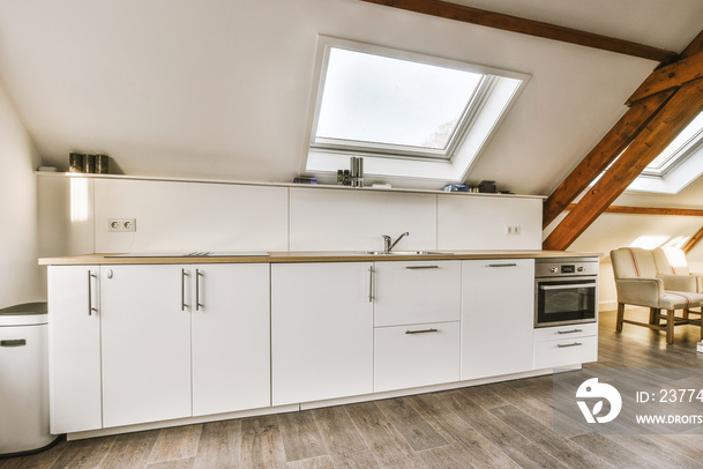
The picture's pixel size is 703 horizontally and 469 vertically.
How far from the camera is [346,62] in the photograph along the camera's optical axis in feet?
8.77

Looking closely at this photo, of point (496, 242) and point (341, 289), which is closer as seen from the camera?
point (341, 289)

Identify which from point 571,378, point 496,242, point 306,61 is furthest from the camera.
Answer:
point 496,242

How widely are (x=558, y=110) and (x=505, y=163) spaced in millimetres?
571

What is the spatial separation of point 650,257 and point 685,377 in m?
2.12

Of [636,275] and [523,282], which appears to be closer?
[523,282]

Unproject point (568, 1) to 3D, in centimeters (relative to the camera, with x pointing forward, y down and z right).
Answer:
(225, -144, 135)

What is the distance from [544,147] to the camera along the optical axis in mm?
3147

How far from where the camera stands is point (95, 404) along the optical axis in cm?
199

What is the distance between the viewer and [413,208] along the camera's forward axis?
3.11 meters

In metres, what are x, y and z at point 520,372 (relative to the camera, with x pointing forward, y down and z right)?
(2.73, 1.03, 1.26)

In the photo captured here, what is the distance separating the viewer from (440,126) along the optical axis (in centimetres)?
318

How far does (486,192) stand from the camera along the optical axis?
3.23m

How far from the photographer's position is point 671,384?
2555 mm

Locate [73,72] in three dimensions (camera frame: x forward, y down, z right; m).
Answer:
(2.20, -0.92, -1.57)

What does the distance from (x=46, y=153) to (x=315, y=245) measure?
1.85 metres

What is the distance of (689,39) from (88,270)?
14.0ft

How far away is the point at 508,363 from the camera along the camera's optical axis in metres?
2.63

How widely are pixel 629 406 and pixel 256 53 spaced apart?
124 inches

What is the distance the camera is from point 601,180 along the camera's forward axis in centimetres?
328

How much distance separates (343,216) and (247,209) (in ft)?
2.37

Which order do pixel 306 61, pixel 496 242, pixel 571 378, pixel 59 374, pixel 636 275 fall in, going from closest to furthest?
pixel 59 374, pixel 306 61, pixel 571 378, pixel 496 242, pixel 636 275

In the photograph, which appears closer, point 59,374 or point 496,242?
point 59,374
